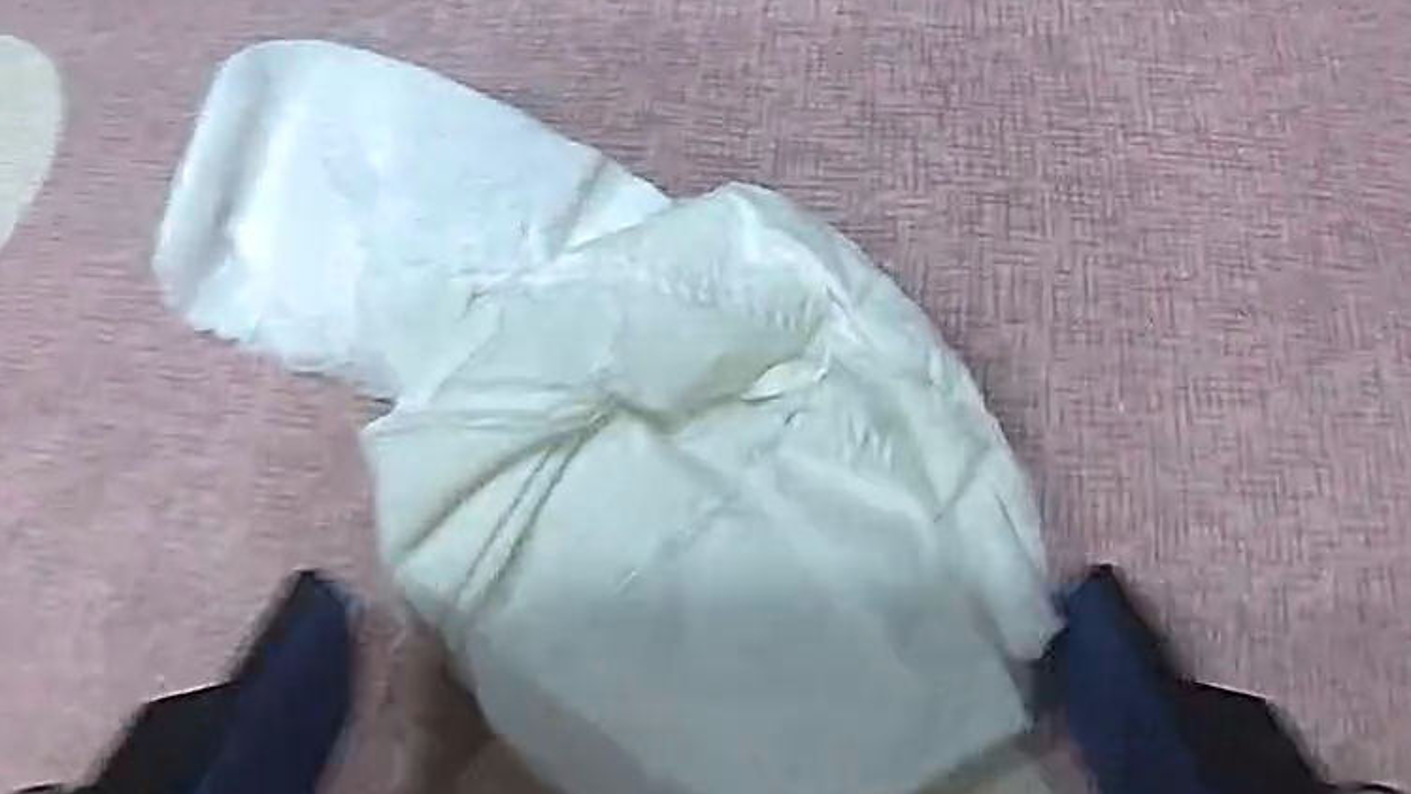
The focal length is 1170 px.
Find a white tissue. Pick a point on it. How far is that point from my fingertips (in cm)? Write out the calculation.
Where the fingertips would meet: pixel (724, 615), depth: about 12.9 cm
White tissue: pixel (712, 525), depth: about 11.6 cm
Ahead = object depth - fingertip depth = 11.6 - 12.9 = -1.3 cm
Right of the fingertips: about -0.1 cm
Down from the fingertips: about -1.3 cm
Distance = sqrt(ahead^2 + right^2 + down^2) = sqrt((-1.3)^2 + (-0.1)^2 + (-1.3)^2) = 1.8 cm
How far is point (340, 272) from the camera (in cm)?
13.2
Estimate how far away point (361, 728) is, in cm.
12.4
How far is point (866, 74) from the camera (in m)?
0.17
